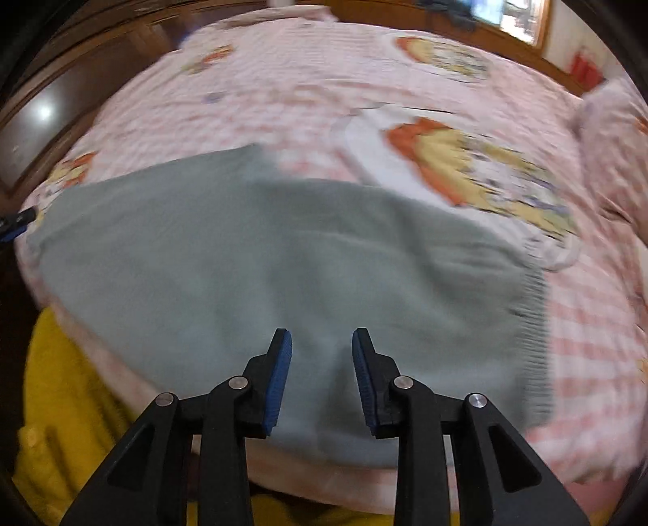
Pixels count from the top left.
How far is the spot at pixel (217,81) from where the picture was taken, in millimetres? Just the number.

401

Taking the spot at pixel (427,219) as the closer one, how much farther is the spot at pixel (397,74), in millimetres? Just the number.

257

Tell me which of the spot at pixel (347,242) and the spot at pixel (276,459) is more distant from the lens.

spot at pixel (347,242)

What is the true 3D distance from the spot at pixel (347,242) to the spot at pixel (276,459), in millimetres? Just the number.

141

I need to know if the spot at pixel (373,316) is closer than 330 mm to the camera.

Yes

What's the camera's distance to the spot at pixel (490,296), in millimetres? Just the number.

135

